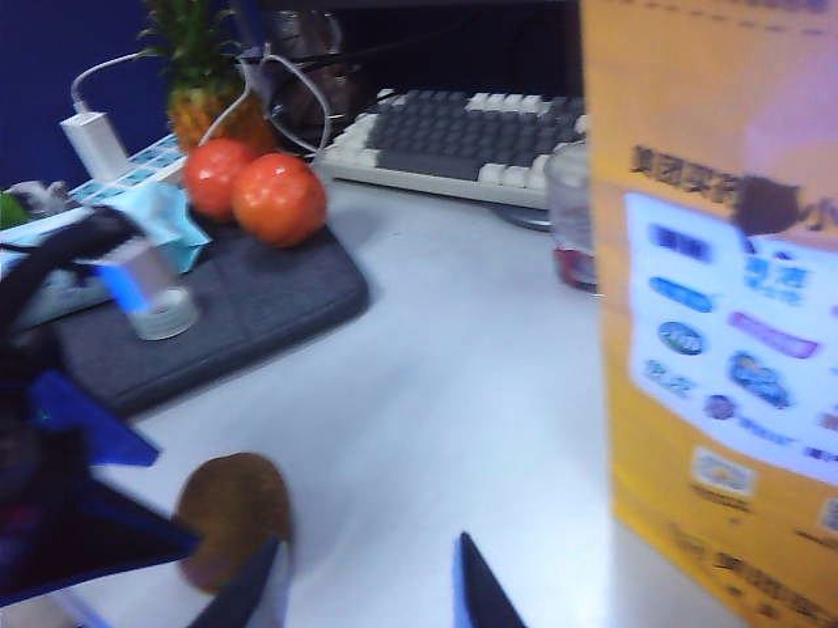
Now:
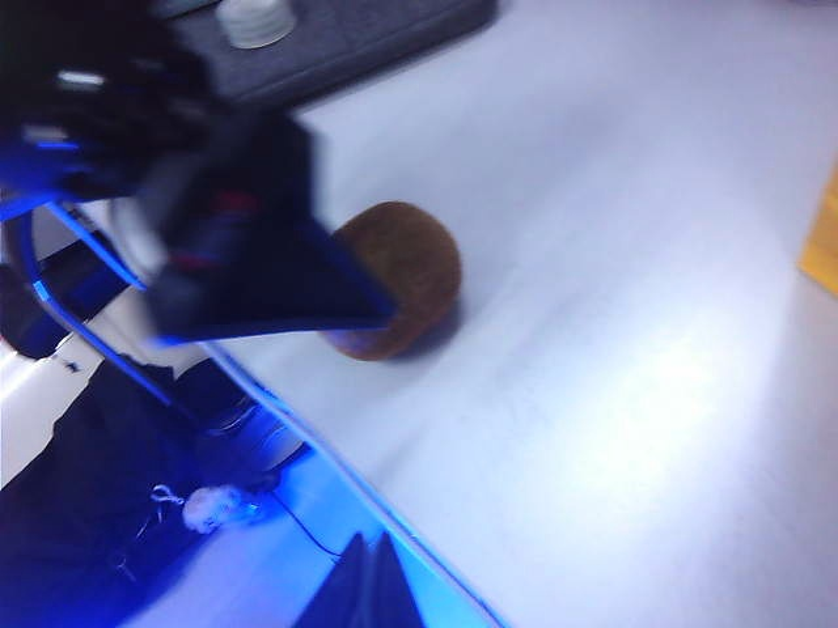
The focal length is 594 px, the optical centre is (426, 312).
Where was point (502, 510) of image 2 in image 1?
out of view
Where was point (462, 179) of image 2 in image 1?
[346, 448]
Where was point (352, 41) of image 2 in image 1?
[249, 332]
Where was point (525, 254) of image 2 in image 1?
[402, 516]
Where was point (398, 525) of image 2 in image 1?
out of view
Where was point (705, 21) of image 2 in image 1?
[524, 309]
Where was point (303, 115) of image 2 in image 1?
[206, 394]
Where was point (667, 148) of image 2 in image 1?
[506, 413]
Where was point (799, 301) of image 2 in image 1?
[616, 542]
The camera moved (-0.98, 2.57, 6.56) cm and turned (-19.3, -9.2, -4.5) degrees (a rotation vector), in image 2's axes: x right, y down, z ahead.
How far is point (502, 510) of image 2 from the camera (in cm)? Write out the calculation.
Match in image 1: out of view, so can't triangulate
Depth ≈ 22.2 cm
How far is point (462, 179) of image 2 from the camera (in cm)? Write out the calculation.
Match in image 1: (346, 448)
Lens distortion: small
Without the rotation = (346, 448) rotated by (19.3, 9.2, 4.5) degrees = (441, 242)
Disparity in y = 242 − 179 = 63 px
Pixels from centre = 242 − 312 = -70 px
Depth = (focal length × move down − pixels from centre × move ahead) ÷ disparity = (594 × 2.57 − (-70) × 6.56) ÷ 63 = (1526.58 − (-459.2)) ÷ 63 = 1985.78 ÷ 63 = 31.5 cm
